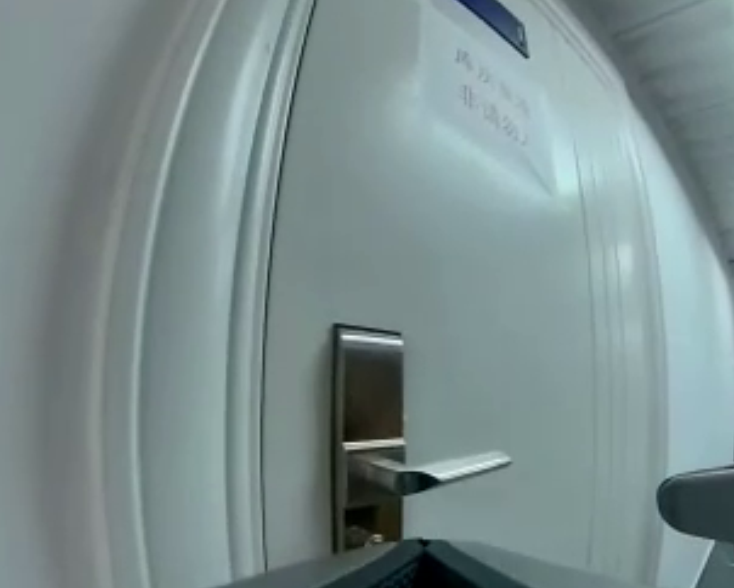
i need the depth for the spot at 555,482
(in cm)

I'd say 42.8cm.

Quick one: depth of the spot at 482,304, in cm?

Its depth is about 41.1cm.

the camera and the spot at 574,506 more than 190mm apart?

yes

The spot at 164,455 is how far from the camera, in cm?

The spot at 164,455 sits about 21.0cm away.

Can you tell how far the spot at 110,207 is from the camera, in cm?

Estimated at 22.8cm.

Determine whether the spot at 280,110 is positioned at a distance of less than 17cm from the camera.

no

